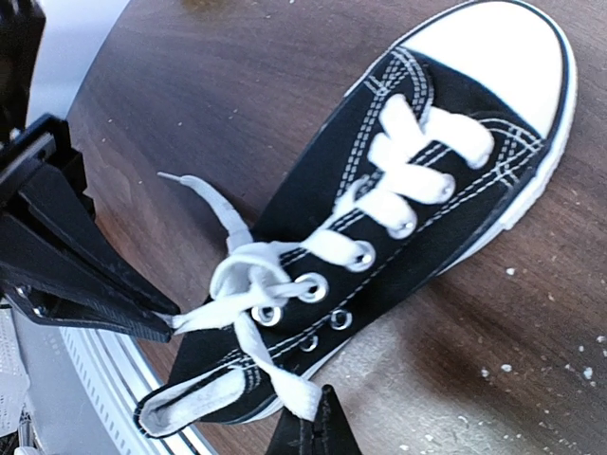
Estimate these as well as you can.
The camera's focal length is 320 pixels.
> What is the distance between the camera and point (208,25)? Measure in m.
0.237
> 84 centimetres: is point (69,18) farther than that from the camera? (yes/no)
no
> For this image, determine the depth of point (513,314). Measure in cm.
11.3
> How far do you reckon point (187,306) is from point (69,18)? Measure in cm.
50.7
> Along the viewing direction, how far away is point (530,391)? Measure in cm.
10.3
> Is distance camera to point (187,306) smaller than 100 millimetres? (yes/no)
no
